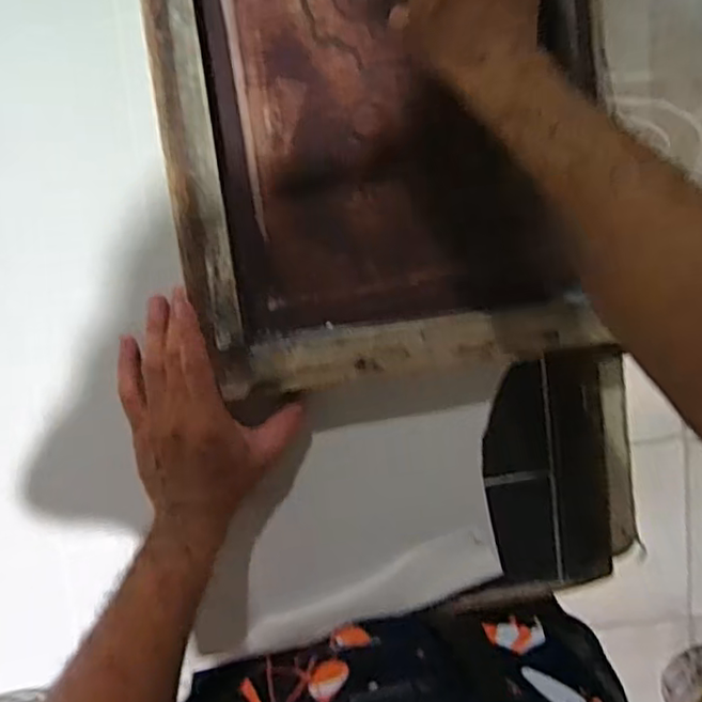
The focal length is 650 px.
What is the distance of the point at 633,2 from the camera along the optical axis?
48.4 cm

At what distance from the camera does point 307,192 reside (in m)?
0.491

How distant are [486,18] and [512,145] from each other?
0.077 m

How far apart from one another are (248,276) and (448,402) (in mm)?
188

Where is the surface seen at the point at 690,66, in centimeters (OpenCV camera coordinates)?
(27.3, -23.0, 49.9)

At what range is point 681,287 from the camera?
29.6 centimetres

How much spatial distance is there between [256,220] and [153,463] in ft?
0.646

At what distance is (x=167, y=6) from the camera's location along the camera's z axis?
16.25 inches

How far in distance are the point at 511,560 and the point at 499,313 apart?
0.212 m

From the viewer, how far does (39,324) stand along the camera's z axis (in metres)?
0.596

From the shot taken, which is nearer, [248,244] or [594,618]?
[248,244]

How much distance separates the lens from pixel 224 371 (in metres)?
0.479

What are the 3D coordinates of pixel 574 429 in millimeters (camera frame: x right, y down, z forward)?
(186, 61, 565)

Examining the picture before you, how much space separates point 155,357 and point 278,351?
0.092 meters

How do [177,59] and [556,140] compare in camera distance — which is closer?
[556,140]

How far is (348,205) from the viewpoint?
1.630 feet

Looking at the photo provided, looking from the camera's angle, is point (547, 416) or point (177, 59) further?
point (547, 416)

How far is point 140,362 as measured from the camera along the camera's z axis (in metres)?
0.494

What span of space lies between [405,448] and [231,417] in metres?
0.150

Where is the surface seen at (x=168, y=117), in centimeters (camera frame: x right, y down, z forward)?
(-12.8, -16.4, 43.2)

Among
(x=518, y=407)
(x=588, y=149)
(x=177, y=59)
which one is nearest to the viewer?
(x=588, y=149)

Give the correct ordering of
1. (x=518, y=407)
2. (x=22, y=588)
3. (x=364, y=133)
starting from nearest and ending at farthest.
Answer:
(x=364, y=133) → (x=518, y=407) → (x=22, y=588)

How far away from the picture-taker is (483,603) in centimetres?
58.5
